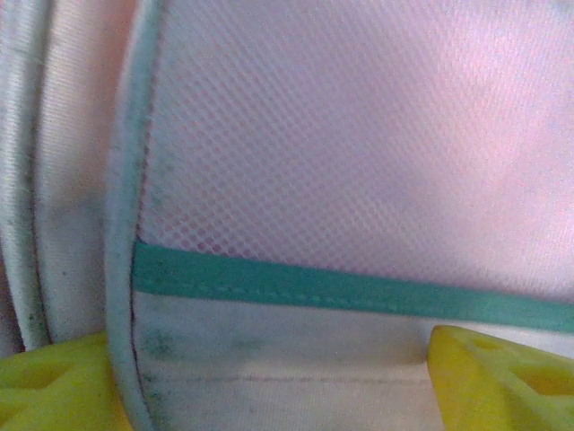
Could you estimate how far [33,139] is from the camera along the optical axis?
0.235 ft

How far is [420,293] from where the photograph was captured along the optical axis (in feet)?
0.301

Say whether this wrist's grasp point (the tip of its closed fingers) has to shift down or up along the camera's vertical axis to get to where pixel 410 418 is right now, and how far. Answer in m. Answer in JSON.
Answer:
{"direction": "down", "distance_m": 0.026}

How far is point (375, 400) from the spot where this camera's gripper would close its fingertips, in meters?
0.029

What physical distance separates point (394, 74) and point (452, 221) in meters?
0.040

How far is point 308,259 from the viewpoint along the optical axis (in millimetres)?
81

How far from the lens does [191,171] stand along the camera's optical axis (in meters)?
0.071

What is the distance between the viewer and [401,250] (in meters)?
0.087

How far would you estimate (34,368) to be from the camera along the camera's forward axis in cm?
6.9

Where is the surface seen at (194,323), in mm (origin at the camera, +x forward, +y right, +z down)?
(76, -20, 24)

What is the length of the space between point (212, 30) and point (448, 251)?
78mm

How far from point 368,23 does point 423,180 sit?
0.037m

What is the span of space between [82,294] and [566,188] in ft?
0.430

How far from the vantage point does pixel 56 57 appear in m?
0.072

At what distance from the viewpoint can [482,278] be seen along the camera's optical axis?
0.321 ft

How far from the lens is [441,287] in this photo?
0.094 metres

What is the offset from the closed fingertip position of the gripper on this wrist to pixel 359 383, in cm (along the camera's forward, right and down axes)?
(0.0, 1.8, 1.1)

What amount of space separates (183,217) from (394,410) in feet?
0.263

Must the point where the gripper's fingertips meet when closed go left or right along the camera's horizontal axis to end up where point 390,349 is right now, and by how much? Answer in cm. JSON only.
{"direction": "right", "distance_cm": 2.6}

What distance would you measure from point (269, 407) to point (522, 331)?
0.078 meters

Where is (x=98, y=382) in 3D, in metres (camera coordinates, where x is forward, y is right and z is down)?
(0.068, -0.037, 0.033)

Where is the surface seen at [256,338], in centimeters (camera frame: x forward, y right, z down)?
(8.1, -0.7, 2.9)
